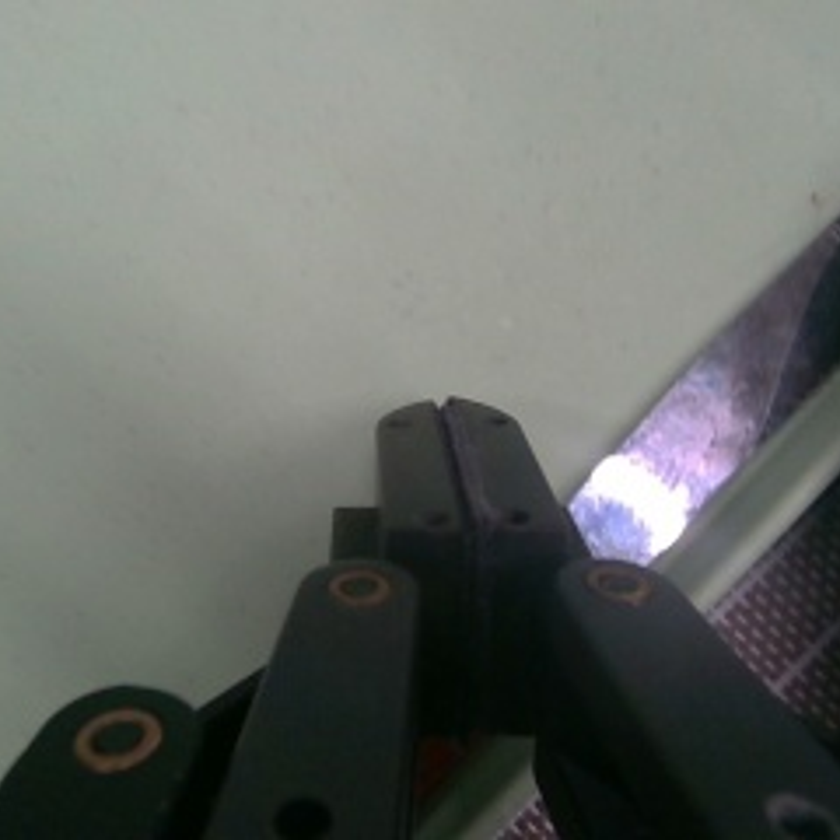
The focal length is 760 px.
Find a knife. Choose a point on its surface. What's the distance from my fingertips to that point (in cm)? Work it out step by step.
Where the fingertips would meet: pixel (430, 463), depth ≈ 11.2 cm
Knife: pixel (775, 355), depth ≈ 11.2 cm
Forward = object depth − fingertip depth = 11.2 − 11.2 = 0.0 cm
Right of the fingertips ≈ 5.1 cm
Down from the fingertips ≈ -1.6 cm
Total distance = √(forward² + right² + down²) = √(0.0² + 5.1² + (-1.6)²) = 5.3 cm
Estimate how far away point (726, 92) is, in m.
0.117
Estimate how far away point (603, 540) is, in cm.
11.2
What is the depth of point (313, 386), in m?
0.118
